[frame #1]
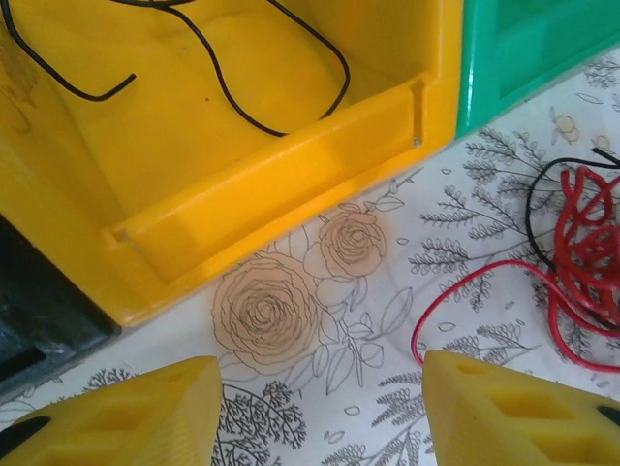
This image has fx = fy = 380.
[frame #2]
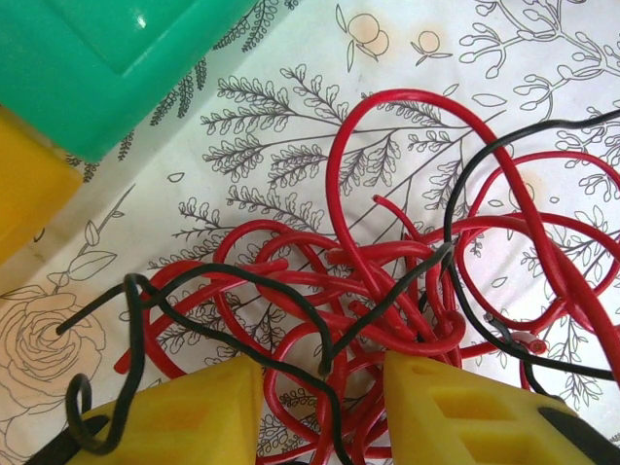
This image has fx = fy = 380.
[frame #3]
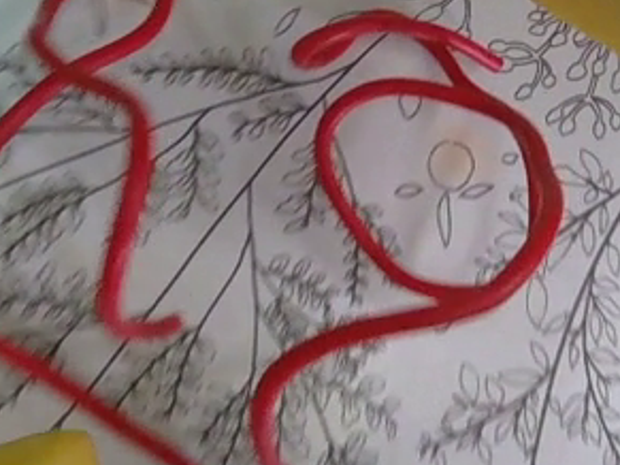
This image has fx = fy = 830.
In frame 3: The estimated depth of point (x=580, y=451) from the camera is 15.1 centimetres.
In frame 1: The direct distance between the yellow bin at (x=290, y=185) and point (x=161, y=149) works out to 6.2 centimetres.
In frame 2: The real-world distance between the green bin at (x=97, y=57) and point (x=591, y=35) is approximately 14.5 centimetres.
